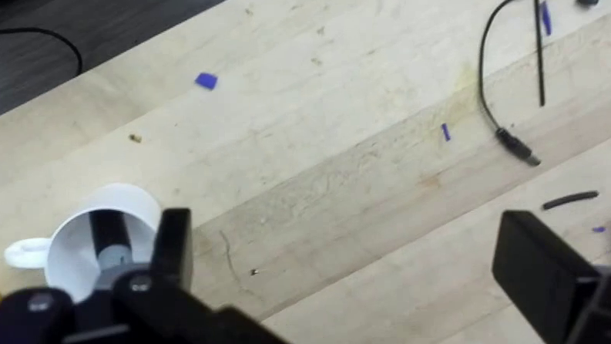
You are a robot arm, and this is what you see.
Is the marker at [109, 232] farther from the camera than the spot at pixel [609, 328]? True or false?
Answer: true
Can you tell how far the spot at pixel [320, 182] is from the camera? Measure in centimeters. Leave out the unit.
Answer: 43.2
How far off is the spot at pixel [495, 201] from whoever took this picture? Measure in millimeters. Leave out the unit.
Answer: 469
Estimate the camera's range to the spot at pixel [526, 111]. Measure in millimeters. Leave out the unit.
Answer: 460
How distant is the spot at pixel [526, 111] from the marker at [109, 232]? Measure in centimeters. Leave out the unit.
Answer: 32.6
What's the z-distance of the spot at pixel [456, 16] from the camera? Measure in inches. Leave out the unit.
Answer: 17.0
